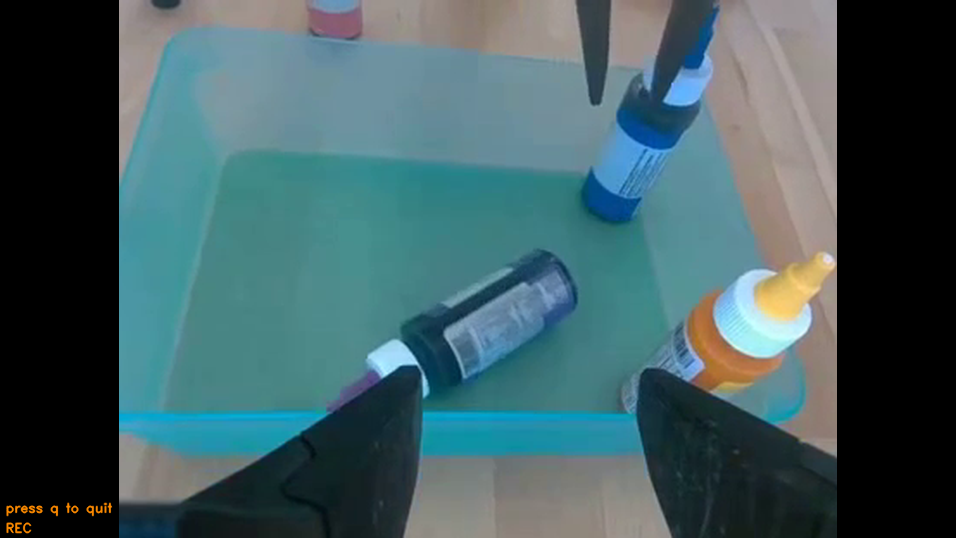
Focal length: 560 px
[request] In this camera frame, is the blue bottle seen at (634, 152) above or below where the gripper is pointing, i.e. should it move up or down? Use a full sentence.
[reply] To point straight at the blue bottle seen at (634, 152), the robot's hand shifts in its camera picture up.
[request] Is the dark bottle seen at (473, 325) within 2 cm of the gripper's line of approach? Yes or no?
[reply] no
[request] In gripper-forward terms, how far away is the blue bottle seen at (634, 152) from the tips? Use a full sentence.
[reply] Along where the gripper points, the separation between its tips and the blue bottle seen at (634, 152) is 19.1 cm.
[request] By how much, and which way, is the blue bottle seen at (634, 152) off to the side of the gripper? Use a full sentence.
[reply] The left/right displacement of the blue bottle seen at (634, 152) relative to the tool tip is 6.7 cm to the right.
